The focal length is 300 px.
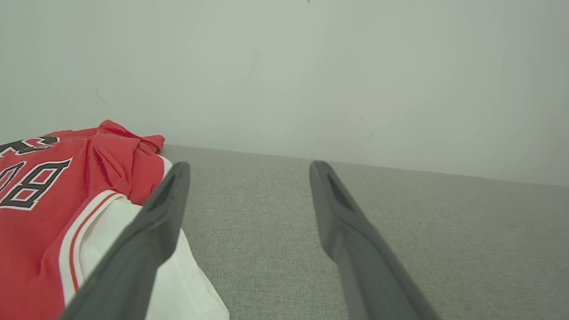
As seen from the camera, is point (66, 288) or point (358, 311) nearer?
point (358, 311)

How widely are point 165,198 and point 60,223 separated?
0.679 feet

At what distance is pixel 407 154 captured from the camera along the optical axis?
0.69 m

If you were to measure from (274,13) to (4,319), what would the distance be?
56.8 centimetres

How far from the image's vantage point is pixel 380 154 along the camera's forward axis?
69.0 centimetres

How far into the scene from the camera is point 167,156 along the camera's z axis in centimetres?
42.7

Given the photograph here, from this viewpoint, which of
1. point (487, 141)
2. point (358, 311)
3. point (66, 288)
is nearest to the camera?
point (358, 311)

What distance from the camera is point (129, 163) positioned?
0.28 m

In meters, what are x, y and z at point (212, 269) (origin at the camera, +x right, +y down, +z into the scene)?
(-0.063, 0.096, 0.255)

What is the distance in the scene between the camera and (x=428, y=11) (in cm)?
58.1

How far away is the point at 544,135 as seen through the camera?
0.70 meters

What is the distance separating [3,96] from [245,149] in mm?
541

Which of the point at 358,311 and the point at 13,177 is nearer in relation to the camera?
the point at 358,311

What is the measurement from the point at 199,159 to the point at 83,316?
1.279ft

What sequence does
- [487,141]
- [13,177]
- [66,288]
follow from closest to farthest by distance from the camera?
1. [66,288]
2. [13,177]
3. [487,141]

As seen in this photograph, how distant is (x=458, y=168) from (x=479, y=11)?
1.060 feet

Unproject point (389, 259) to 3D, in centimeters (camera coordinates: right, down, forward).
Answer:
(2.4, 2.3, 7.3)

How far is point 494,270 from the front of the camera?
0.32 metres

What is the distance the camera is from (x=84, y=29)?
20.89 inches

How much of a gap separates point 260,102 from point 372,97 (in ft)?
0.75

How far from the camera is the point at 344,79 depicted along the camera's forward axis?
617mm

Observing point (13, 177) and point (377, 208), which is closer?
point (13, 177)

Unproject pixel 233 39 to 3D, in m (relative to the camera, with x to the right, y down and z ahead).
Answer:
(-0.097, -0.232, 0.567)
